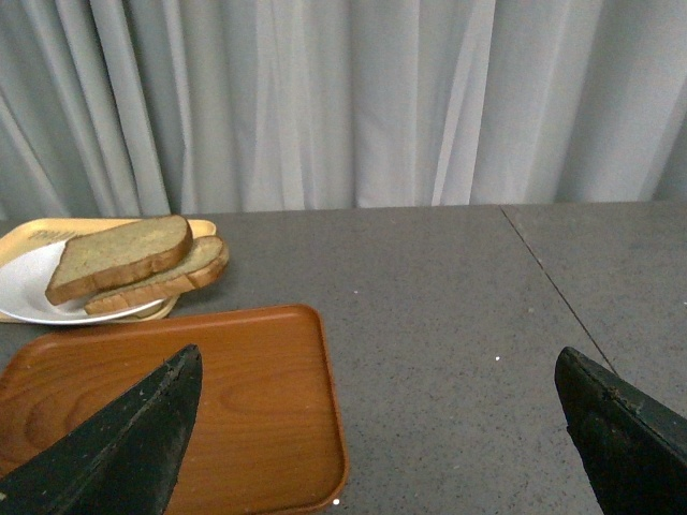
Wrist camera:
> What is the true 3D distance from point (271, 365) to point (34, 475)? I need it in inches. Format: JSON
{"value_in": 14.1}
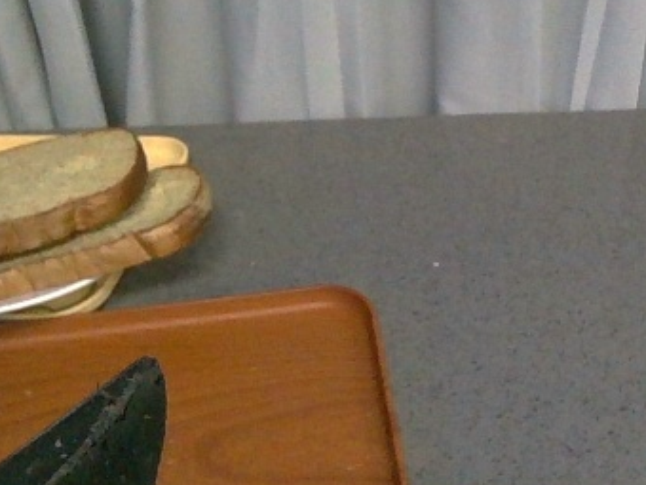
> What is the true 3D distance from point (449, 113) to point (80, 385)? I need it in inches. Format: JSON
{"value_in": 15.6}
